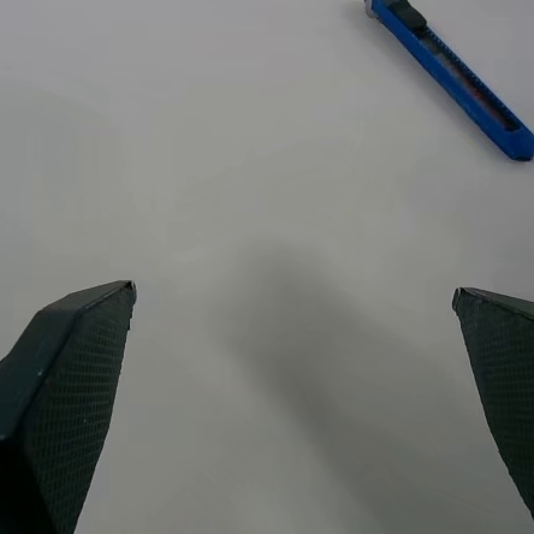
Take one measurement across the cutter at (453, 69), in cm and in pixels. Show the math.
Real span ~ 1.2 cm
Edge pixels: (438, 84), (462, 61)
Apparent span = sqrt((462 - 438)**2 + (84 - 61)**2) = 33 px
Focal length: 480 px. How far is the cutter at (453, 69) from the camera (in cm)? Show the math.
Distance from the camera = focal length * real span / apparent span = 480 * 1.2 / 33 = 17.5 cm
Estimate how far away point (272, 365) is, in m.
0.131
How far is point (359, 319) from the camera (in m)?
0.135
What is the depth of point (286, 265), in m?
0.146
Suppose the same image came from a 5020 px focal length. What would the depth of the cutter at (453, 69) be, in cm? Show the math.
Distance from the camera = focal length * real span / apparent span = 5020 * 1.2 / 33 = 182.5 cm
